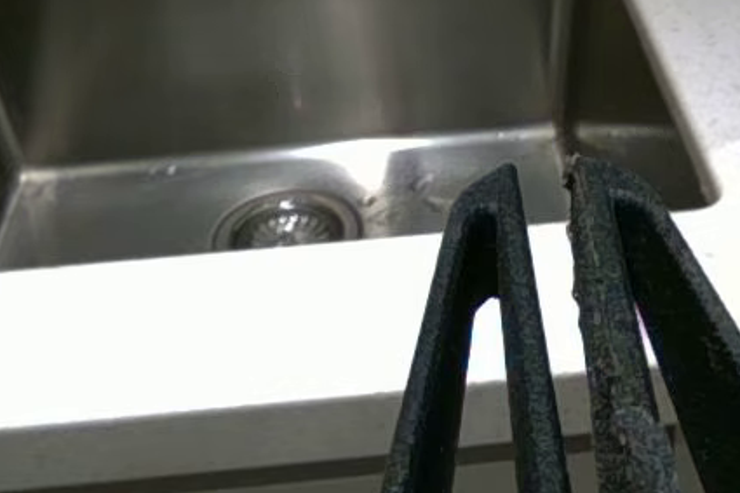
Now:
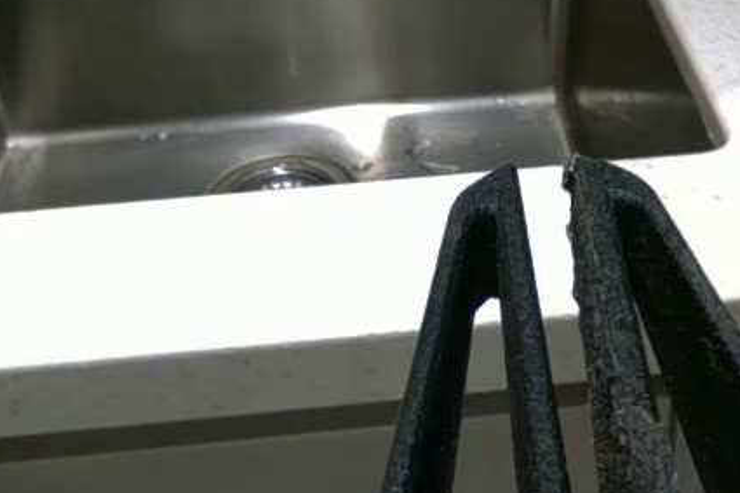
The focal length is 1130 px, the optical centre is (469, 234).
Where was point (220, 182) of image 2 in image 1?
[228, 216]
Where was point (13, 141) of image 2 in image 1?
[25, 176]
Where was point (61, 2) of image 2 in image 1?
[73, 41]
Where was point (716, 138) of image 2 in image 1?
[708, 194]
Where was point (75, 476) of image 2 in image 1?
out of view
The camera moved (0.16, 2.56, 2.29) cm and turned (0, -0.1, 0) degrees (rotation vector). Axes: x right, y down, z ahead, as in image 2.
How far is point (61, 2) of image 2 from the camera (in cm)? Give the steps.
In image 1: (73, 41)
Lens distortion: small
Without the rotation = (73, 41) rotated by (0, 0.1, 0) degrees = (75, 41)
Parallax in y = 41 - 2 = 39 px
Pixels from centre = 41 - 234 = -193 px
Depth = (focal length · move down - pixels from centre · move ahead) / parallax = (1130 · 2.56 - (-193) · 2.29) / 39 = (2892.8 - (-441.97)) / 39 = 3334.77 / 39 = 85.5 cm
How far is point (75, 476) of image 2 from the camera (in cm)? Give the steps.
In image 1: out of view, so can't triangulate
Depth by eye ≈ 50.0 cm
